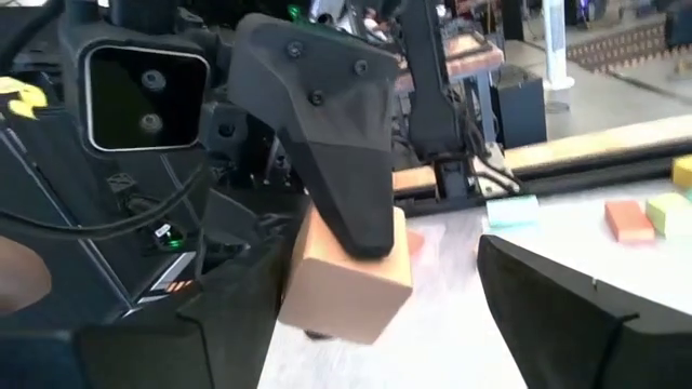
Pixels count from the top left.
If the red block located at <630, 225> rolls and bumps the tan block located at <347, 295>, does the tan block located at <347, 295> get pushed right or left as the camera sees it? left
Is it correct to say that the red block located at <630, 225> sits farther from the camera than the tan block located at <347, 295>? yes
Drawing a vertical line through the tan block located at <347, 295>, how many of the red block located at <630, 225> and the tan block located at <347, 295> lie strictly to its right in the picture: none or one? one
Would a student be correct in claiming the camera is closer to the tan block located at <347, 295> than to the red block located at <630, 225>? yes
